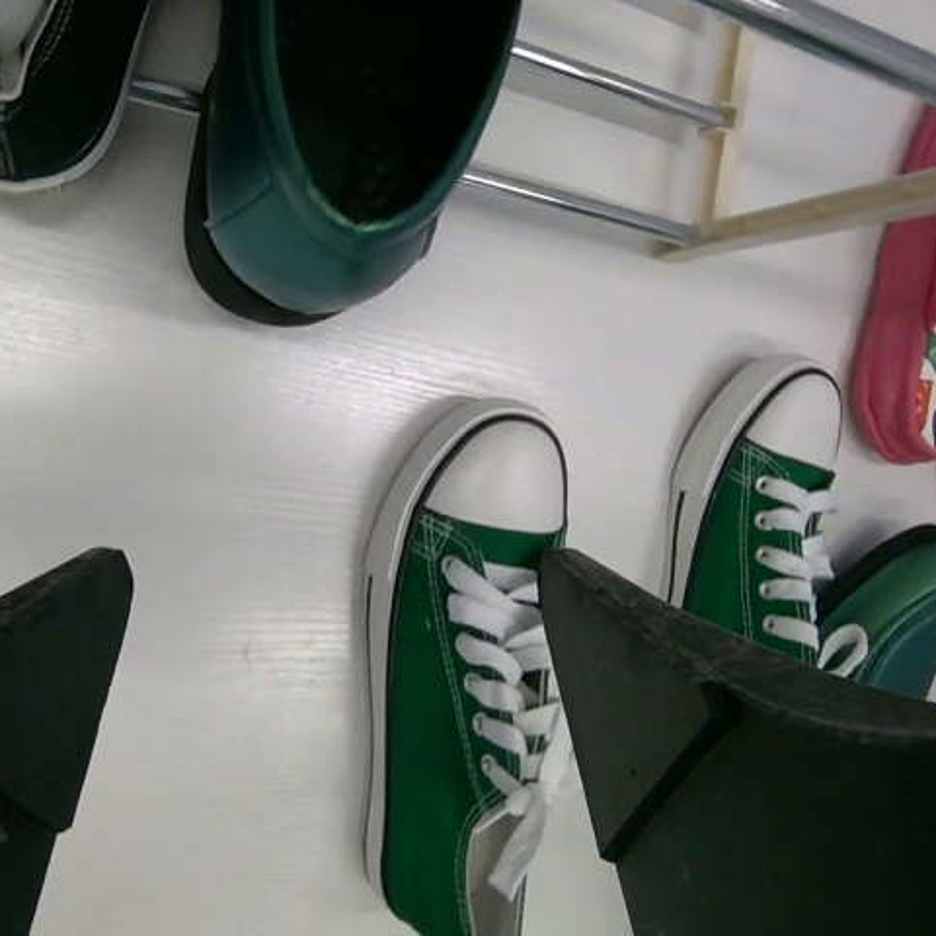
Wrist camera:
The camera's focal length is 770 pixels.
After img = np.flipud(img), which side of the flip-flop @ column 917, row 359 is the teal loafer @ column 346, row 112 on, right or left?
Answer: left
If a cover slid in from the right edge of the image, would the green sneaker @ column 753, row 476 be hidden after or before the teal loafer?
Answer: before
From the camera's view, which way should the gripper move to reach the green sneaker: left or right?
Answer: right
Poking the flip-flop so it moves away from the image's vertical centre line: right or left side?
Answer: left
